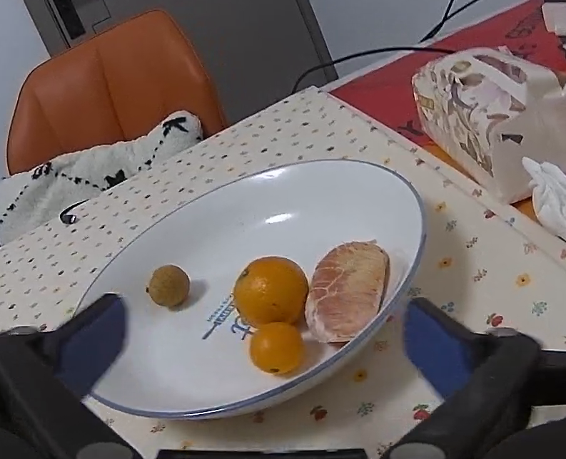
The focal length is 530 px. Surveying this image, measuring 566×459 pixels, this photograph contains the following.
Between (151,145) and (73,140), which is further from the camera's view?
(73,140)

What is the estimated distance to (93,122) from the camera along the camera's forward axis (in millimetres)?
1010

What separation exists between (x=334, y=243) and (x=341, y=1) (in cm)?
141.7

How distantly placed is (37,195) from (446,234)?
82.4 centimetres

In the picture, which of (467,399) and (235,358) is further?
(235,358)

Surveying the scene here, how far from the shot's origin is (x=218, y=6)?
169.4 cm

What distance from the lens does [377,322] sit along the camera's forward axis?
0.208m

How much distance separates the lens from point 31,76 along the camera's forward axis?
3.318 ft

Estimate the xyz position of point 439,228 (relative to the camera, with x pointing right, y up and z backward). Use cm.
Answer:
(9.0, 0.0, -30.1)

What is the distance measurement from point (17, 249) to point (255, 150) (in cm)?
29.9

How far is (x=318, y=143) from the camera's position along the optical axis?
0.482 metres

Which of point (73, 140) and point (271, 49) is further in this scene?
point (271, 49)

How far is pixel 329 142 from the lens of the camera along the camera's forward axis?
475 millimetres

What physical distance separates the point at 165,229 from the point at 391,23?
1.185 meters

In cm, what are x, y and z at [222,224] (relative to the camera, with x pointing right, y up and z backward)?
(-4.1, 0.4, -36.5)

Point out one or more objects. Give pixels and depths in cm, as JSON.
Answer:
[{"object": "brown longan", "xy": [169, 286], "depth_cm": 32.1}, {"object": "tissue pack", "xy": [508, 119], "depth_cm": 27.1}, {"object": "small kumquat", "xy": [278, 347], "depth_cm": 24.1}, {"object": "white plate", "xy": [176, 390], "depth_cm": 26.7}]

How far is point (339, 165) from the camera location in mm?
336

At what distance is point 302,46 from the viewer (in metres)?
1.841
